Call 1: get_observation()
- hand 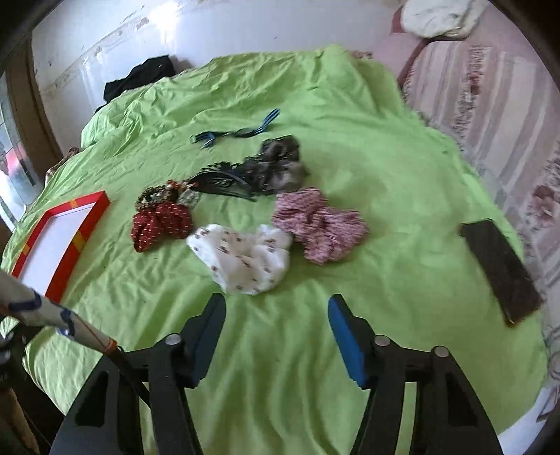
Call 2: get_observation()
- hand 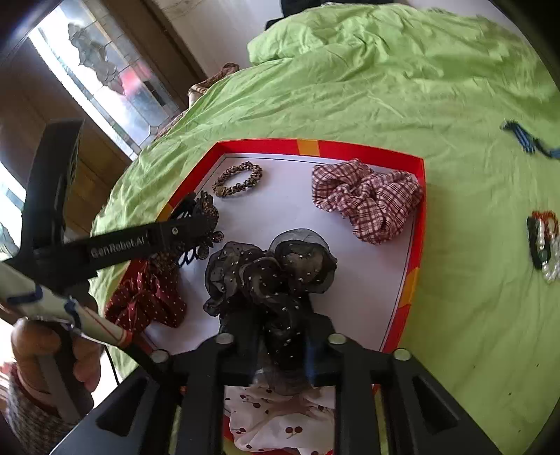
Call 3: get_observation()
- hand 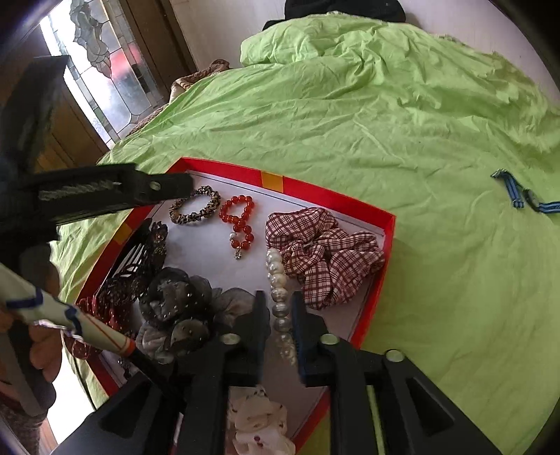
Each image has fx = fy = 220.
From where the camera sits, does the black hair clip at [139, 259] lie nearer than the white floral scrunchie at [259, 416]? nope
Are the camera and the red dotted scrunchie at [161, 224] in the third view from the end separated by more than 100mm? yep
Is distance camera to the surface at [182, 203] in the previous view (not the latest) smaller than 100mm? nope
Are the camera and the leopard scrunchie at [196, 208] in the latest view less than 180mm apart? nope
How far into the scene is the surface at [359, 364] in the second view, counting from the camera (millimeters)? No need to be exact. Estimated at 60mm.
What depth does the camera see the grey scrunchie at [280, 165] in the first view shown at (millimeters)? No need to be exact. 268mm from the camera.
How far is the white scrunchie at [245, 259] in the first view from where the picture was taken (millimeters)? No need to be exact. 181mm or so.
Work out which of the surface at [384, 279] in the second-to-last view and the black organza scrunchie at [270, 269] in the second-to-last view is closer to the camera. Should be the black organza scrunchie at [270, 269] in the second-to-last view.
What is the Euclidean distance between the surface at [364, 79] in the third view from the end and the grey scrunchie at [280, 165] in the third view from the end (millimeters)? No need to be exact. It comes to 401mm.
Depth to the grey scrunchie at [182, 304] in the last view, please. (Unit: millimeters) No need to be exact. Estimated at 124mm.
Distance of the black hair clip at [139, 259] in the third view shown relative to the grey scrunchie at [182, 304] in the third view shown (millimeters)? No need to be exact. Around 83mm, point to point.
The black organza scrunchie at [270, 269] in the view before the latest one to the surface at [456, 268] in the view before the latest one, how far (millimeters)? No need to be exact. Best guess: 148mm.
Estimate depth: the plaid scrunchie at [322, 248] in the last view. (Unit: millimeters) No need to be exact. I'd say 151mm.
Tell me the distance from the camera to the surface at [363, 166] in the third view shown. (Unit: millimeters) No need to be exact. Depth: 229mm.
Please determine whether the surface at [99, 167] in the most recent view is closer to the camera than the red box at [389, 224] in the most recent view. yep
